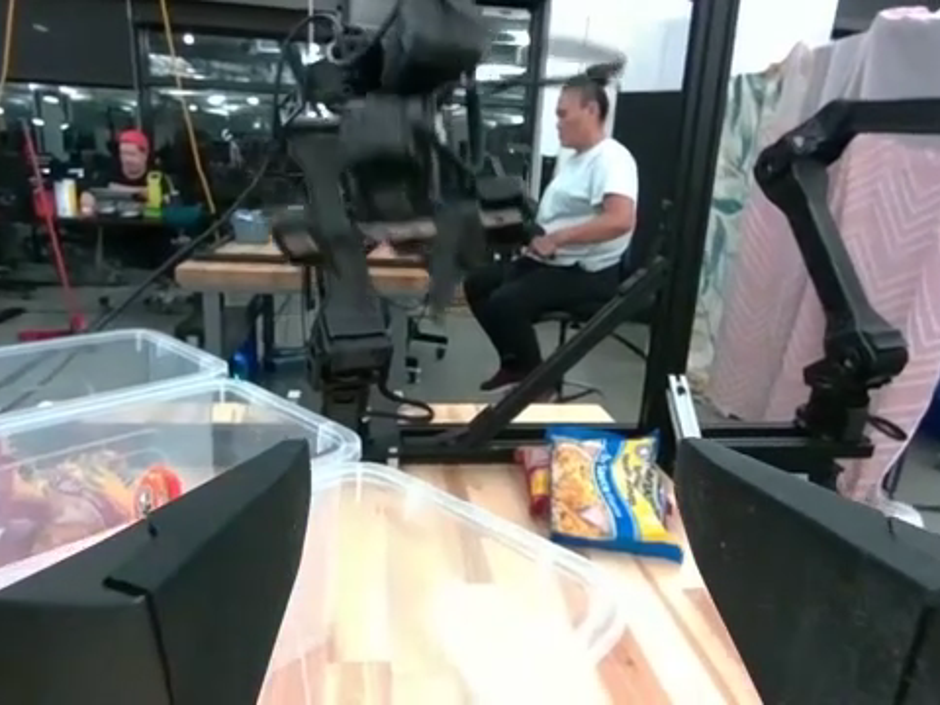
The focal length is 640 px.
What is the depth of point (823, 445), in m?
0.81
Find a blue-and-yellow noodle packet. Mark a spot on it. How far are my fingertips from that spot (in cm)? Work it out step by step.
Where the fingertips would meet: at (493, 468), depth ≈ 11.0 cm
Blue-and-yellow noodle packet: at (610, 486), depth ≈ 61.2 cm
Forward = object depth - fingertip depth = 61.2 - 11.0 = 50.2 cm
Right of the fingertips ≈ 15.9 cm
Down from the fingertips ≈ 10.6 cm
Distance = √(forward² + right² + down²) = √(50.2² + 15.9² + 10.6²) = 53.7 cm
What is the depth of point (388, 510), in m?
0.38
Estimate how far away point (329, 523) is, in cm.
38.7
